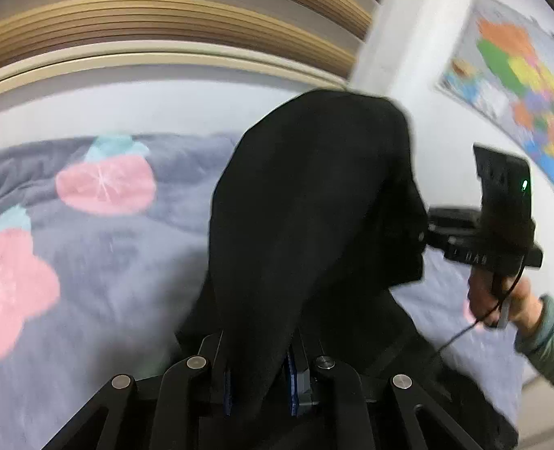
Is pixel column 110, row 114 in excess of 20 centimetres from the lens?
Yes.
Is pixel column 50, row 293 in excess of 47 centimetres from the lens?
No.
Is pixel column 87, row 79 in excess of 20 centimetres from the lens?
Yes.
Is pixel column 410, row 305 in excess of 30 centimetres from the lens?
Yes.
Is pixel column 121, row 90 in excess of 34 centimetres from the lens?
Yes.
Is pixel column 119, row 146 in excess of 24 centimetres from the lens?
Yes.
